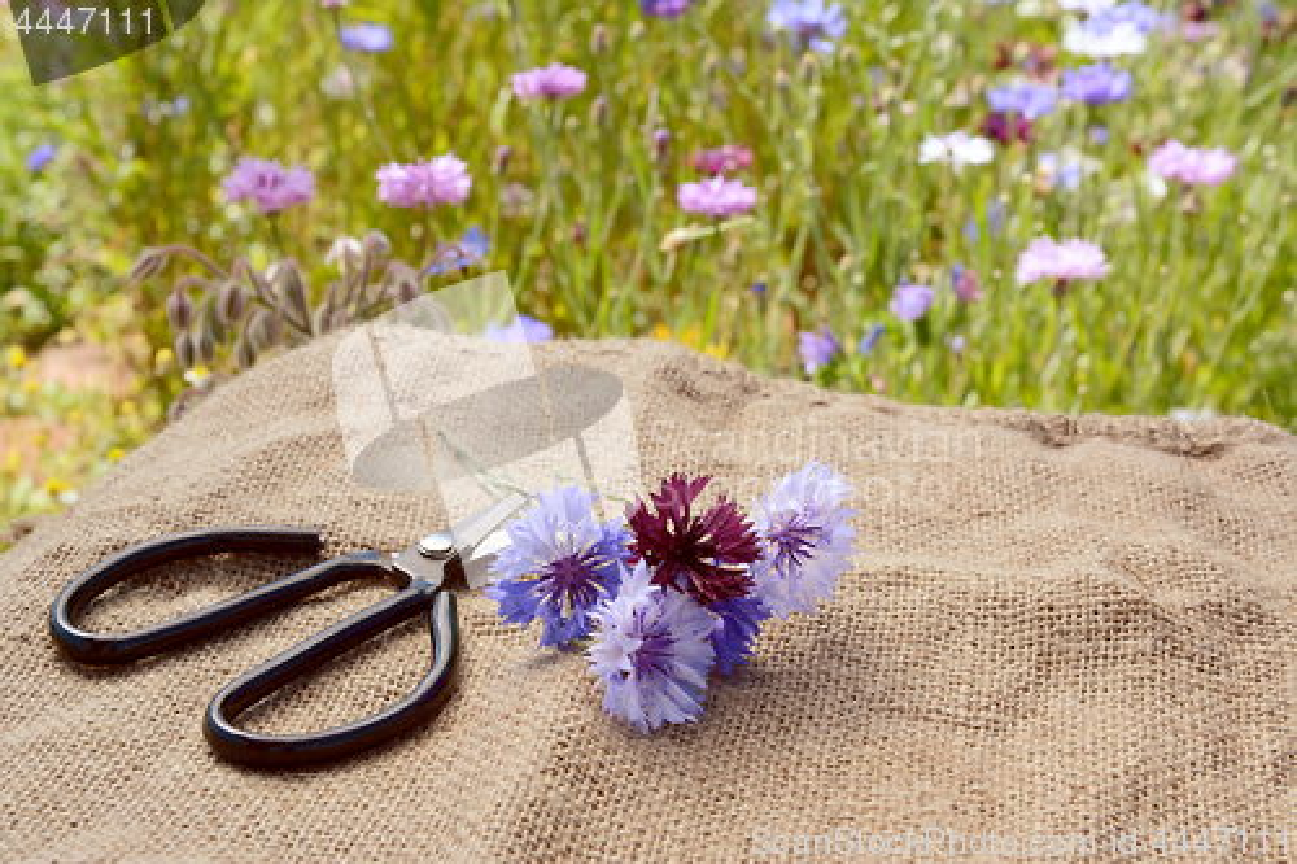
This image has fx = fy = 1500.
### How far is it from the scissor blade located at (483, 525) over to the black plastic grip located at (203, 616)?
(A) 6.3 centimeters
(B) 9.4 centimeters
B

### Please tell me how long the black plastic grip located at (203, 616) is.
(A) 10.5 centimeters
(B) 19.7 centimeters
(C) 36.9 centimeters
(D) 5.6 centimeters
A

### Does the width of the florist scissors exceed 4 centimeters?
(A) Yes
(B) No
A

